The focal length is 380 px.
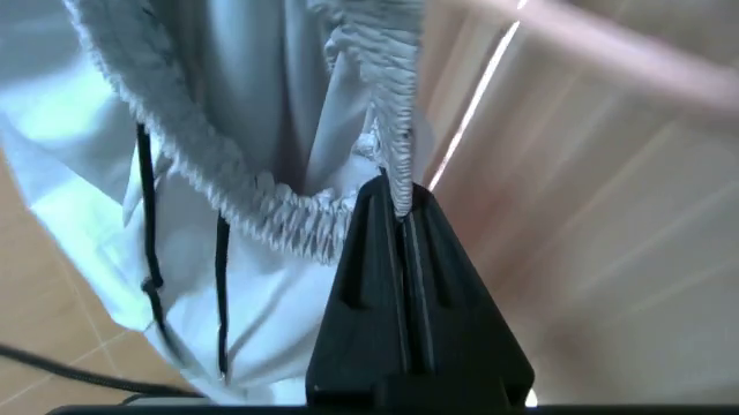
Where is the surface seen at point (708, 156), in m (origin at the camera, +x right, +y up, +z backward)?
(0.466, 0.071, -0.499)

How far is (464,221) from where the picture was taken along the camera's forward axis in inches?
34.69

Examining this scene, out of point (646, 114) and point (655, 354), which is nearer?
point (646, 114)

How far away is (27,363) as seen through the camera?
0.895 m

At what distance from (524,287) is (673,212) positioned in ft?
1.175

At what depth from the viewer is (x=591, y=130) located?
586 mm

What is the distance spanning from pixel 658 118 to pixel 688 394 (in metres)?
0.546

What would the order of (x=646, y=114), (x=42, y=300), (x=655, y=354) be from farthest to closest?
(x=42, y=300)
(x=655, y=354)
(x=646, y=114)

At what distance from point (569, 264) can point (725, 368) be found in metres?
0.284

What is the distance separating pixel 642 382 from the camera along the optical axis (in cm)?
75.9

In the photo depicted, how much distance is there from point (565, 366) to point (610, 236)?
421 millimetres

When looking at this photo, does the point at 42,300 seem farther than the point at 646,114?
Yes

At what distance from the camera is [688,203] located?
543mm

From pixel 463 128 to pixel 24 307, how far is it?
3.928ft

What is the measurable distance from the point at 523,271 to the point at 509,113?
14.55 inches

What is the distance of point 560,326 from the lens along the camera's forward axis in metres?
0.842

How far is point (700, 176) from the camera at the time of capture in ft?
1.697

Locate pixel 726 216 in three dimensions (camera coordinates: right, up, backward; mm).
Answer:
(509, -11, -517)

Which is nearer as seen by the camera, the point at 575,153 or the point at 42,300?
the point at 575,153

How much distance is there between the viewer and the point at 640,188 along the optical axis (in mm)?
578

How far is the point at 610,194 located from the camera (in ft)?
2.024

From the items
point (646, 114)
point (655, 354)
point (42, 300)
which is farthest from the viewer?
point (42, 300)

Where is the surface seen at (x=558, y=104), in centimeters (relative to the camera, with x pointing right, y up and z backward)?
(31.0, 16.9, -59.8)
